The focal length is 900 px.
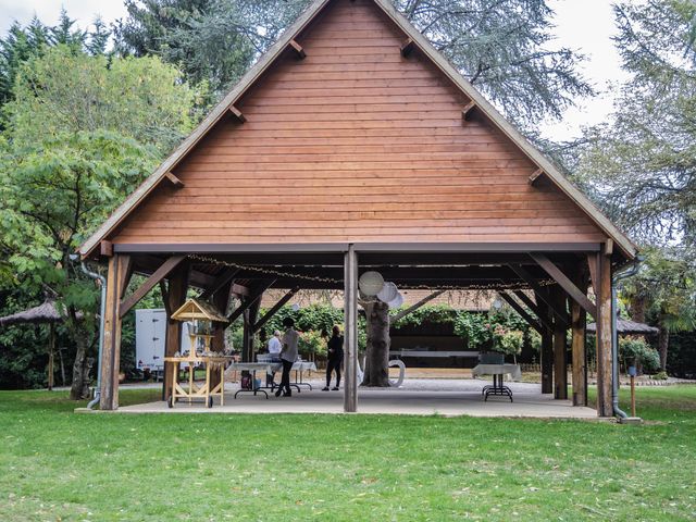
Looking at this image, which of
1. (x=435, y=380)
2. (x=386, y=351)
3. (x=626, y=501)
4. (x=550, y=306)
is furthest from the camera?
(x=435, y=380)

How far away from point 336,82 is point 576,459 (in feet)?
25.6

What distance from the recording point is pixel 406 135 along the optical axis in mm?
15062

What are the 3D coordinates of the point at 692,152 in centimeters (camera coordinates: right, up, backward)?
(639, 201, -1666)

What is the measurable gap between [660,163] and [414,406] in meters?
6.58

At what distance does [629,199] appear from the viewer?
1812 cm

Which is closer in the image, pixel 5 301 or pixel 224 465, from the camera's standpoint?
pixel 224 465

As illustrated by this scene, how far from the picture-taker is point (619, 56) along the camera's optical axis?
60.0ft

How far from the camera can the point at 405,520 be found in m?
7.12

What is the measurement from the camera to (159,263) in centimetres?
1786

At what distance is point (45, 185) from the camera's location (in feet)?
54.3

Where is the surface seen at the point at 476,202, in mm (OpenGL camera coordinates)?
(2122, 958, -14773)

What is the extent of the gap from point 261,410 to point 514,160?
5961 millimetres

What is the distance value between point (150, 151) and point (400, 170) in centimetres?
623

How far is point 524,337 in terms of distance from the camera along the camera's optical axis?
3180 centimetres

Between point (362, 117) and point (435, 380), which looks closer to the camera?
point (362, 117)

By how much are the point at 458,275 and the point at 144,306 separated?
1382 cm

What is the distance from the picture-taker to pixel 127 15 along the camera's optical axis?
38844 millimetres

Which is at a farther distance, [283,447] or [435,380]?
[435,380]

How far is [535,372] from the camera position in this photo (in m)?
32.0

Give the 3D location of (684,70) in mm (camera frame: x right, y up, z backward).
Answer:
(6534, 3705, -17422)

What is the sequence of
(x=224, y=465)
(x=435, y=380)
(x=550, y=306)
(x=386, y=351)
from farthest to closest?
1. (x=435, y=380)
2. (x=386, y=351)
3. (x=550, y=306)
4. (x=224, y=465)

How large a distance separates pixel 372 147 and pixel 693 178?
22.3 feet
